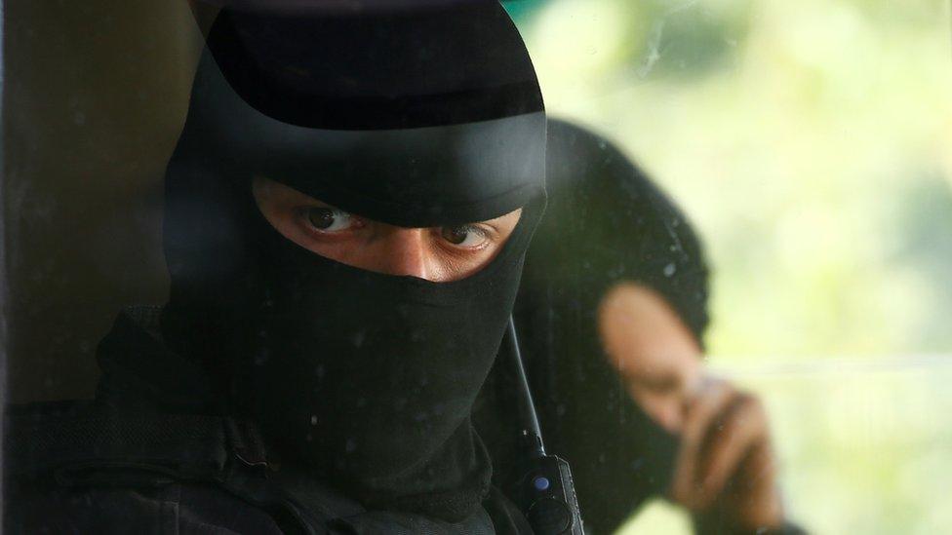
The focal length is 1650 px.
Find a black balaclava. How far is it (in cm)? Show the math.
Pixel: (568, 301)
Edges: (597, 134), (606, 532)
Span in the image = √((606 - 597)² + (532 - 134)²) = 398 px
Actual span ≈ 26.1 cm
Distance = focal length · actual span / span in the image = 1650 · 26.1 / 398 = 108.2 cm
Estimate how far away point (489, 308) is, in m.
1.086
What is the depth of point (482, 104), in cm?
104.4
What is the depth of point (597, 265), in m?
1.079
